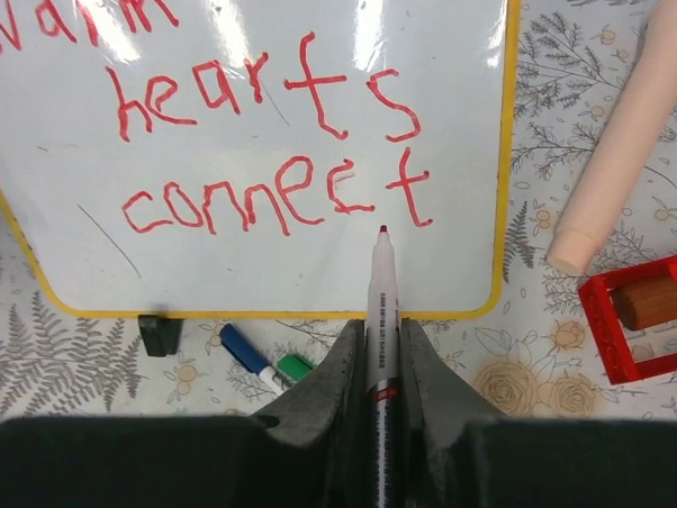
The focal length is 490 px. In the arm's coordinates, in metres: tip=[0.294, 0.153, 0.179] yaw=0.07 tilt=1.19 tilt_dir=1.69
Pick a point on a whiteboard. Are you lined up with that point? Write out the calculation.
Whiteboard: at (204, 170)
Where the gripper would land, going straight down: (383, 331)
Error right in the image ≈ -0.110 m
Error up in the image ≈ 0.107 m
Image right, in the arm's axes = (cos(yaw), sin(yaw)) = (cos(0.07), sin(0.07)) = (0.998, 0.070)
Image up, in the arm's axes = (-sin(yaw), cos(yaw)) = (-0.070, 0.998)
Move = error right · image right + error up · image up = -0.110 · (0.998, 0.070) + 0.107 · (-0.070, 0.998) = (-0.117, 0.099) m
Target = tip + move = (0.294, 0.153) + (-0.117, 0.099) = (0.177, 0.252) m
Length of the move = √((-0.117)² + 0.099²) = 0.153 m
Lined up (within 0.02 m)? 0.153 ≥ 0.02, so no
